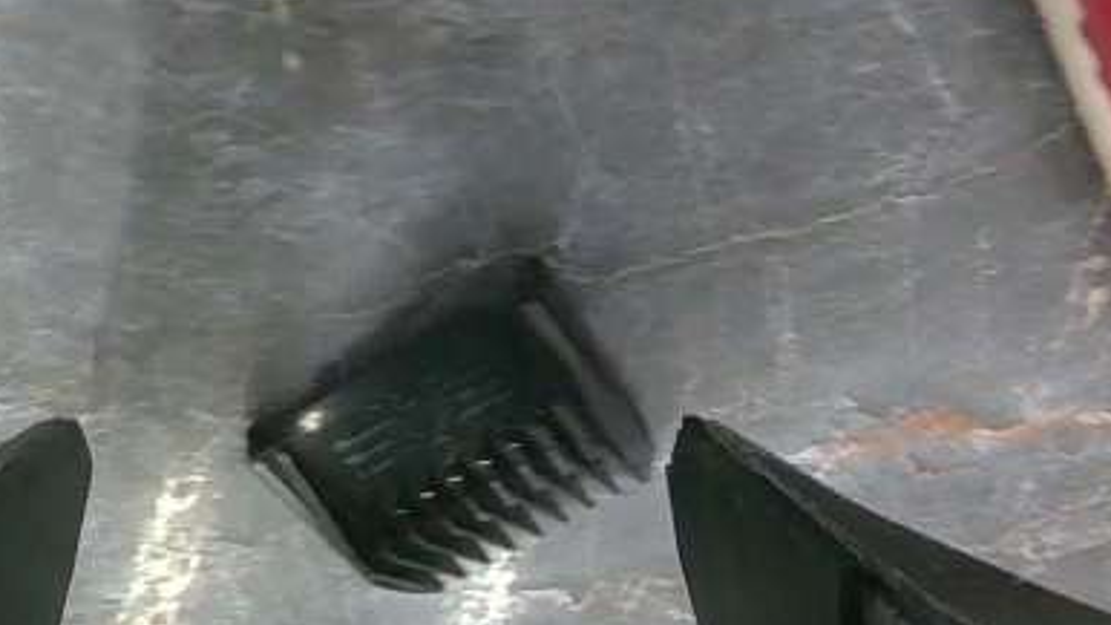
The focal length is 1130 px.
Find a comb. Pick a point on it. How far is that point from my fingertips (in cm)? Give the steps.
Where the fingertips would meet: pixel (377, 451), depth ≈ 14.9 cm
Comb: pixel (433, 450), depth ≈ 15.9 cm
Ahead = object depth - fingertip depth = 15.9 - 14.9 = 1.0 cm
Right of the fingertips ≈ 0.8 cm
Down from the fingertips ≈ 0.1 cm
Total distance = √(ahead² + right² + down²) = √(1.0² + 0.8² + 0.1²) = 1.3 cm
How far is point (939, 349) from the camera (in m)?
0.173
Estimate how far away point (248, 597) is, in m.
0.185
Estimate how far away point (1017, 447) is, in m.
0.186
